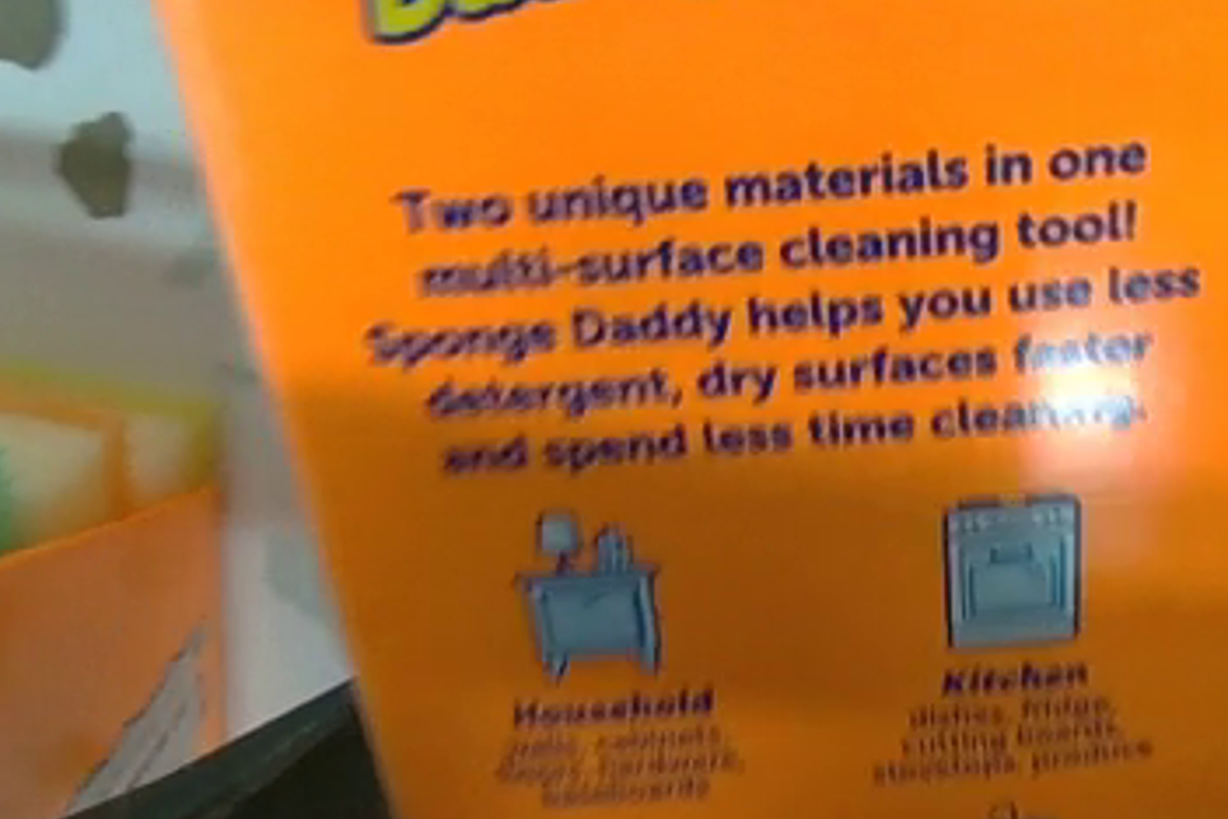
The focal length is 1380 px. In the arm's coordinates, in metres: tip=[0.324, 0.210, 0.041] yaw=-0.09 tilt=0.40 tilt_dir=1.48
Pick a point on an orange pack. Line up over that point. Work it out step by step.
Orange pack: at (750, 103)
Spot straight below the gripper: (809, 708)
Gap right in the picture ≈ -0.002 m
Gap up in the picture ≈ 0.070 m
Picture right, in the arm's axes = (cos(yaw), sin(yaw)) = (cos(-0.09), sin(-0.09)) = (0.996, -0.090)
Picture up, in the arm's axes = (-sin(yaw), cos(yaw)) = (0.090, 0.996)
Move = gap right * picture right + gap up * picture up = -0.002 * (0.996, -0.090) + 0.070 * (0.090, 0.996) = (0.004, 0.070) m
Goal = tip + move = (0.324, 0.210) + (0.004, 0.070) = (0.328, 0.280) m
Distance to move = sqrt(0.004^2 + 0.070^2) = 0.070 m
Already lined up (within 0.02 m)? 0.070 >= 0.02, so no
